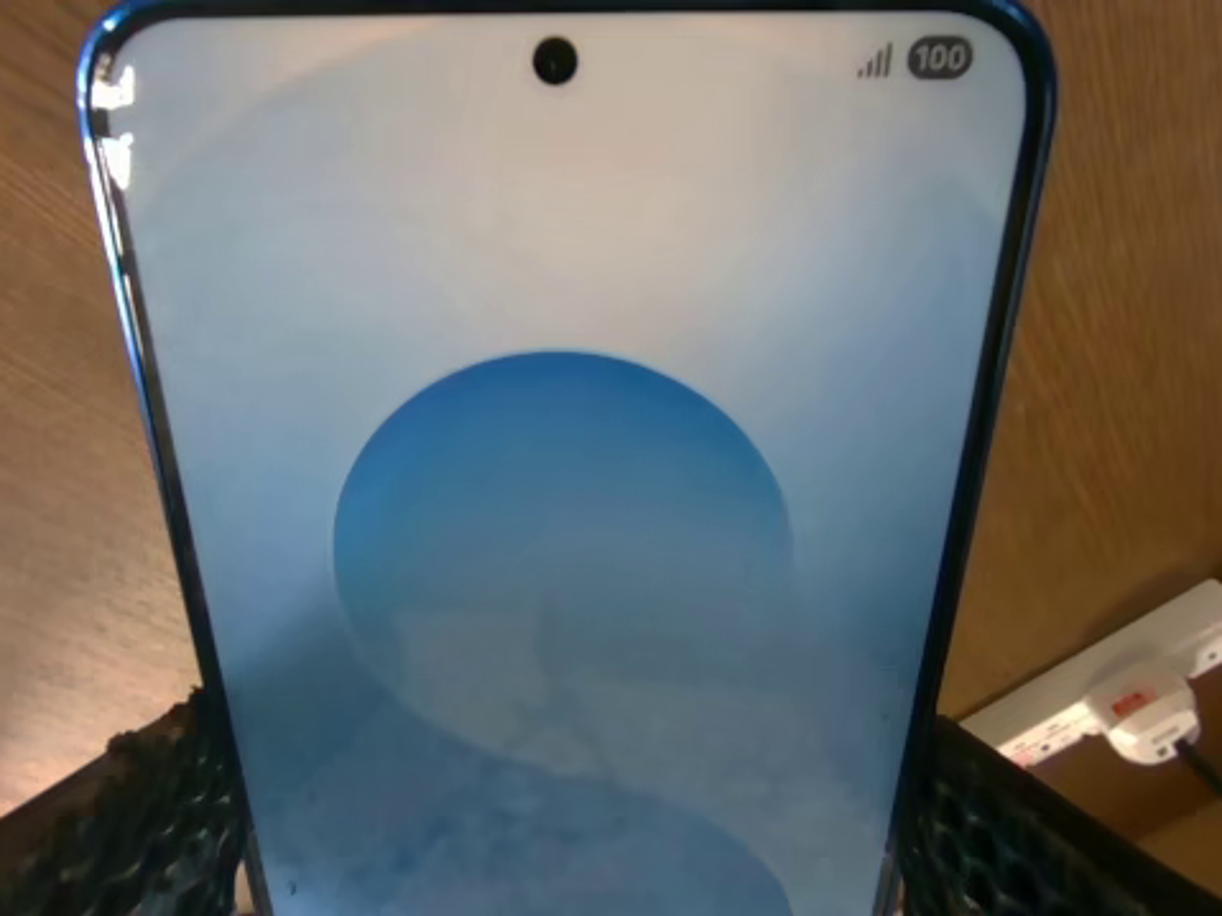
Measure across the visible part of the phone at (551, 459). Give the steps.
Physical size ≈ 7.3 cm
Edge pixels: (156, 459), (983, 459)
Size in pixels = 983 - 156 = 827 px
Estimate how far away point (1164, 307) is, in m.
0.334
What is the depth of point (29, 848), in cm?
5.9
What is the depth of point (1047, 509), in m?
0.398
